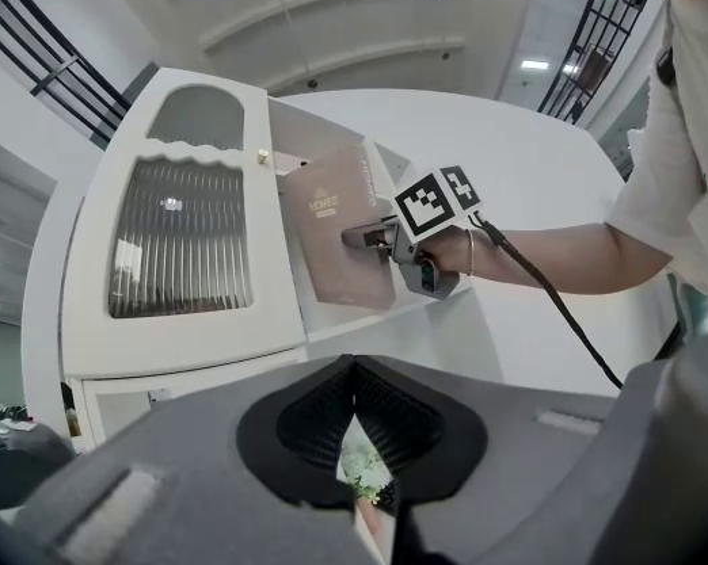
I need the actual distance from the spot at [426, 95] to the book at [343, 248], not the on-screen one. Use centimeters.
184.1 centimeters
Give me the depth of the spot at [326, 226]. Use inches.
13.9 inches
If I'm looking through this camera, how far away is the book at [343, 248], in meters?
0.349 meters
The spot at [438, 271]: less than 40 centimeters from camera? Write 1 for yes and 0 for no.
1
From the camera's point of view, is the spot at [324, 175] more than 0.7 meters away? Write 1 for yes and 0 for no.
0
